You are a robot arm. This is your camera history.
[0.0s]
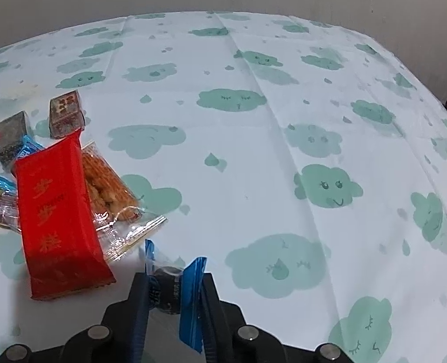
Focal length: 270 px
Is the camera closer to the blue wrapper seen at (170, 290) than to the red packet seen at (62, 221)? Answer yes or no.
yes
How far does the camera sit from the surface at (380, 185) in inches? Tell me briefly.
Close to 8.7 inches.
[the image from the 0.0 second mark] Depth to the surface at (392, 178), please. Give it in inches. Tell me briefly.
I'd say 9.0 inches.
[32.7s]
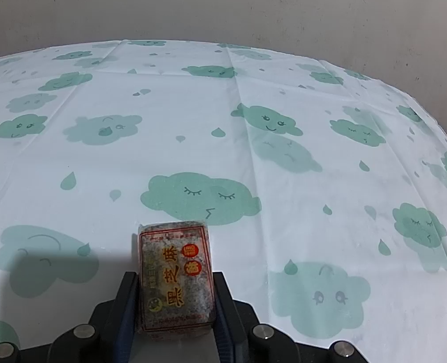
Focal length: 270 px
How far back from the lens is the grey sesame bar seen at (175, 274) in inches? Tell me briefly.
About 4.0 inches from the camera.
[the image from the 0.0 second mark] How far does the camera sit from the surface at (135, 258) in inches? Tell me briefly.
It's 6.3 inches away.
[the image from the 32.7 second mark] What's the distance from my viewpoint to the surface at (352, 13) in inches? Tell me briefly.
Close to 35.0 inches.
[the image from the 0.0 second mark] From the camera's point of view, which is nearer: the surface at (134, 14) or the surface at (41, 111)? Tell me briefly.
The closer one is the surface at (41, 111).
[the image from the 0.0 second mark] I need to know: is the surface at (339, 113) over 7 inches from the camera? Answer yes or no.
yes
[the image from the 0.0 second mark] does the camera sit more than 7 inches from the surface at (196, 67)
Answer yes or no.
yes
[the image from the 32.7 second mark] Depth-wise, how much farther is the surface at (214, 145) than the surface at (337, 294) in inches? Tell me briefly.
2.9 inches behind.
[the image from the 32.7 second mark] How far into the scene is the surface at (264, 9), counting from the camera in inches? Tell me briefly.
The surface at (264, 9) sits about 35.6 inches away.
